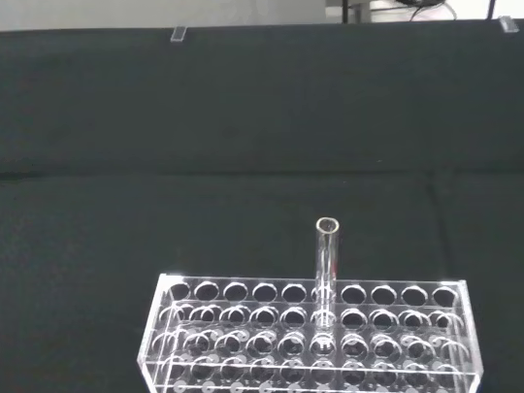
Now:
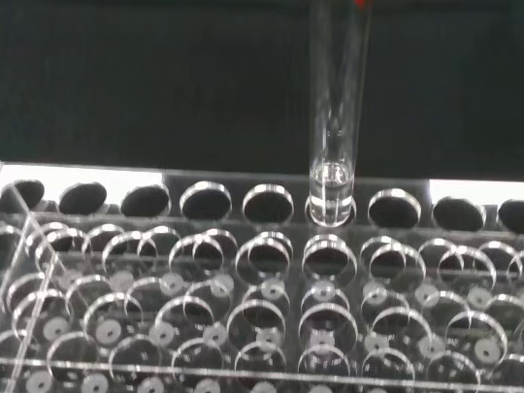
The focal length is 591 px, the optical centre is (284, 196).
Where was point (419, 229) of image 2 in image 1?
[365, 303]
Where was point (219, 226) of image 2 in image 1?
[270, 304]
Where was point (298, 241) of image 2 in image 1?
[309, 310]
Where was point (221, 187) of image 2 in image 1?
[271, 285]
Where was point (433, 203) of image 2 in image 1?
[372, 291]
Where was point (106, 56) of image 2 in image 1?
[195, 205]
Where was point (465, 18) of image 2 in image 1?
[408, 176]
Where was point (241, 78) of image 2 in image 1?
[275, 216]
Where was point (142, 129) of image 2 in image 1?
[220, 249]
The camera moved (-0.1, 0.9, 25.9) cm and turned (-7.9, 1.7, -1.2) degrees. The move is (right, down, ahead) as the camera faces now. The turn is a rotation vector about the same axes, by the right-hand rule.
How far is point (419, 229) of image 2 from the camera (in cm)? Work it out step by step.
In image 1: (365, 303)
Lens distortion: small
With the camera's turn undone = (365, 303) rotated by (7.9, -1.7, 1.2) degrees = (345, 222)
Shift in x = 345 - 419 = -74 px
Pixels from centre = 345 - 284 = 61 px
Depth = (focal length × move right - pixels from centre × move ahead) / shift = (591 × (-0.1) - 61 × 25.9) / (-74) = (-59.1 - 1579.9) / (-74) = -1639 / (-74) = 22.1 cm
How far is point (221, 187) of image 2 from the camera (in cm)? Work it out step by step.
In image 1: (271, 285)
Lens distortion: small
With the camera's turn undone = (271, 285) rotated by (7.9, -1.7, 1.2) degrees = (253, 202)
Shift in x = 253 - 221 = 32 px
Pixels from centre = 253 - 284 = -31 px
Depth = (focal length × move right - pixels from centre × move ahead) / shift = (591 × (-0.1) - (-31) × 25.9) / 32 = (-59.1 - (-802.9)) / 32 = 743.8 / 32 = 23.2 cm
